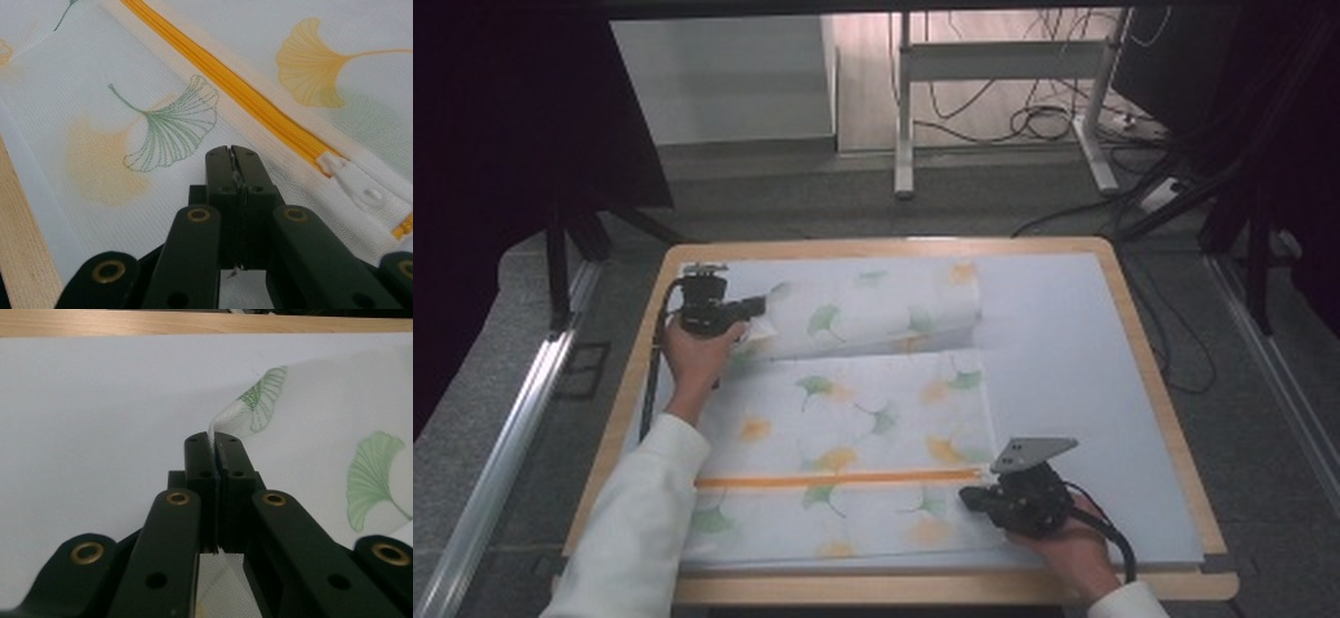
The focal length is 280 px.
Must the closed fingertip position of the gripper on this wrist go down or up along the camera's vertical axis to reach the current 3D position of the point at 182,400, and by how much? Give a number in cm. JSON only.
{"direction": "up", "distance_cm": 4.0}

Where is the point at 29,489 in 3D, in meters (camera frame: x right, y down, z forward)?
(-0.086, 0.013, 0.131)

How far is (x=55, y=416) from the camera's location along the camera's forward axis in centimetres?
15.7

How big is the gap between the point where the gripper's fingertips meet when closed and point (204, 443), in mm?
6

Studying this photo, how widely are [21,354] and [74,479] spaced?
0.101 m

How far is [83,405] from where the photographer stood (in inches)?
6.58

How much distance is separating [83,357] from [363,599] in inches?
8.00

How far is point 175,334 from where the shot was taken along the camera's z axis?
24.5cm

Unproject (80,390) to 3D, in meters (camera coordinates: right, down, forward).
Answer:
(-0.080, -0.046, 0.173)

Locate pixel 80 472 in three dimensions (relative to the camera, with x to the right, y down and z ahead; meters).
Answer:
(-0.067, 0.004, 0.145)

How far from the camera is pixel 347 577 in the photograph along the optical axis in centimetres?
5.3

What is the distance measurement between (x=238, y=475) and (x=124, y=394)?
125mm

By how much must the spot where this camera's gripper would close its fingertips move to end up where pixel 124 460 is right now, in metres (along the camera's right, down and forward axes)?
(-0.046, 0.003, 0.050)

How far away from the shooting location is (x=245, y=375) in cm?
23.8

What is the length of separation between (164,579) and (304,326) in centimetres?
35.9

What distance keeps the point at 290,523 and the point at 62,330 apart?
23.5 centimetres

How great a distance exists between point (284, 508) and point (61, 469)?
11.8 centimetres

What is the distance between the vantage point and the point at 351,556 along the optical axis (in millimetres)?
64

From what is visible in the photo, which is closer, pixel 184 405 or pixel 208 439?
pixel 208 439

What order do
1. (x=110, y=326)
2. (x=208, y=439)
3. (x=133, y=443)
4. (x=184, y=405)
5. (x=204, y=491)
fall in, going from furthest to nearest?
1. (x=110, y=326)
2. (x=184, y=405)
3. (x=133, y=443)
4. (x=208, y=439)
5. (x=204, y=491)

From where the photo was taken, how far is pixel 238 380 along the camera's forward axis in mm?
231

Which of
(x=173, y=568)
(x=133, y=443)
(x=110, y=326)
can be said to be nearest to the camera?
(x=173, y=568)

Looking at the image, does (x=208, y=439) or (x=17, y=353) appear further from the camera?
(x=17, y=353)

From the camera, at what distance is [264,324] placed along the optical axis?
304 millimetres

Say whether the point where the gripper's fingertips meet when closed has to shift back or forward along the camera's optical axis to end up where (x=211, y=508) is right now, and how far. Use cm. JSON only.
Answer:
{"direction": "back", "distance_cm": 1.9}

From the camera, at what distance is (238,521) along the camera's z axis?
0.086 meters

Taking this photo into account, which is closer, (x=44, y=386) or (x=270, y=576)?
(x=270, y=576)
